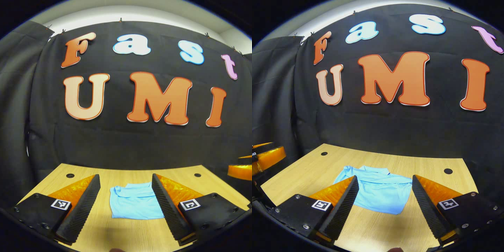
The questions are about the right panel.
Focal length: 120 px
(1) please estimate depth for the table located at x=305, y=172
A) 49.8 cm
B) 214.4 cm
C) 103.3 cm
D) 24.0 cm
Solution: A) 49.8 cm
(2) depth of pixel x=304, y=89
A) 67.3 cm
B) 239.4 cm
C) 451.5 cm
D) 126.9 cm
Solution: A) 67.3 cm
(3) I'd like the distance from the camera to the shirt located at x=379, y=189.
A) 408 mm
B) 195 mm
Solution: A) 408 mm
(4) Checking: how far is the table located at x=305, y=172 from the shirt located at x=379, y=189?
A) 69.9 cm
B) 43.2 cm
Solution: B) 43.2 cm
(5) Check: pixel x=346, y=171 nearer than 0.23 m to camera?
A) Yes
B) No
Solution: B) No
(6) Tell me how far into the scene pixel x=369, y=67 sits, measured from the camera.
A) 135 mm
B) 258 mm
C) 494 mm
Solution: C) 494 mm
